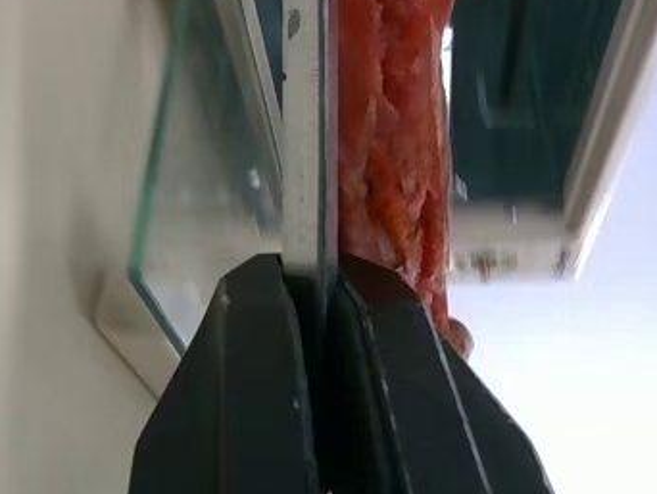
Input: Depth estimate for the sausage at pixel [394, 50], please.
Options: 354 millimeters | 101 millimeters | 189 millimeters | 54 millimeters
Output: 101 millimeters
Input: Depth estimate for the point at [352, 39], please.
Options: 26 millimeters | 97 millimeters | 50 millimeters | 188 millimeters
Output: 97 millimeters
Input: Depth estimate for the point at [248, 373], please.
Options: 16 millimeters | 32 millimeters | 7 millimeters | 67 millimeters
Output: 67 millimeters
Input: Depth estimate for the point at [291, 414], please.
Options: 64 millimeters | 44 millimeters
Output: 64 millimeters
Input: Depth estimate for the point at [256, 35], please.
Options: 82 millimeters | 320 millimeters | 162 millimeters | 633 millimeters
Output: 320 millimeters
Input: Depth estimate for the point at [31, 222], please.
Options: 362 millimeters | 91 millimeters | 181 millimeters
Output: 181 millimeters
